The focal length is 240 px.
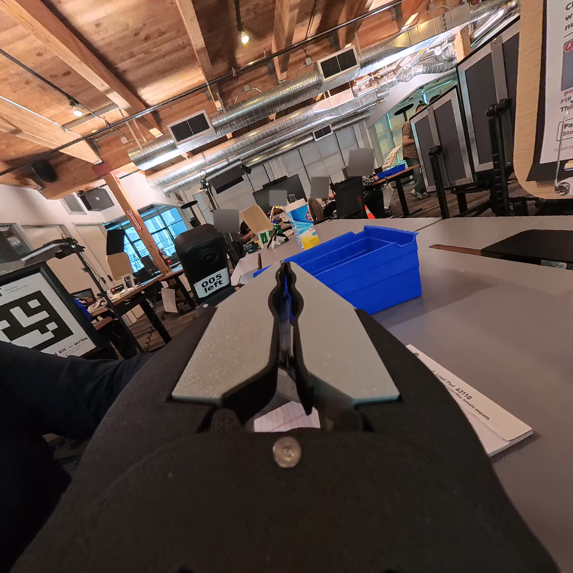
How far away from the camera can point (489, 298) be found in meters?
0.313

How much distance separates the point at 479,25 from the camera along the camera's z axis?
4407 mm

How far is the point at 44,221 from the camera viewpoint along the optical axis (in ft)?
13.448

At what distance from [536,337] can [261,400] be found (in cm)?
30.0

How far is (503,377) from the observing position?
211 mm

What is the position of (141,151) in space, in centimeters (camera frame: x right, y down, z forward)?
(-244.5, -226.9, 404.9)

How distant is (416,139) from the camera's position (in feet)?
3.310

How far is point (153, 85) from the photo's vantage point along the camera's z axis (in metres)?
3.638

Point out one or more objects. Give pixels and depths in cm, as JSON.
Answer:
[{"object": "wipes canister", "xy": [302, 226], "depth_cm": 93.9}, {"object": "black mat", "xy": [533, 245], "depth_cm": 38.7}, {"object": "blue bin", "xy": [356, 272], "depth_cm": 35.6}]

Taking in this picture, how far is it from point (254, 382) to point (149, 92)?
5.197m

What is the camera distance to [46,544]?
0.041 metres

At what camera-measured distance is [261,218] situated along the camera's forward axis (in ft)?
6.182

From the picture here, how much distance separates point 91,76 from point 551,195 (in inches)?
163.73

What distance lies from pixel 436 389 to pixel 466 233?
614 millimetres

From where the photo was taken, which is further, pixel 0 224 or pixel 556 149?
pixel 0 224

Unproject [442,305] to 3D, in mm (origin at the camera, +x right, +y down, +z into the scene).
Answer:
(220, 27, 338)

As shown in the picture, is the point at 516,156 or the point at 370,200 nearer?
the point at 516,156

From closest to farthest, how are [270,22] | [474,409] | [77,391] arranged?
[474,409] < [77,391] < [270,22]
